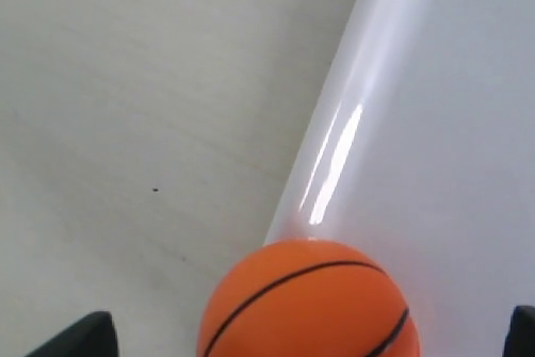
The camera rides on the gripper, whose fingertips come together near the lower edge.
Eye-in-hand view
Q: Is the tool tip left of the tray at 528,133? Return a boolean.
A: true
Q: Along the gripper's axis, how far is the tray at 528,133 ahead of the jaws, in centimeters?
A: ~4.9 centimeters
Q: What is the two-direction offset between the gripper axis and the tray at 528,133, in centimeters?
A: right 6.4 centimeters, then up 3.9 centimeters
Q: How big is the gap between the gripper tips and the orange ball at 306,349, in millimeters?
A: ~4 millimeters
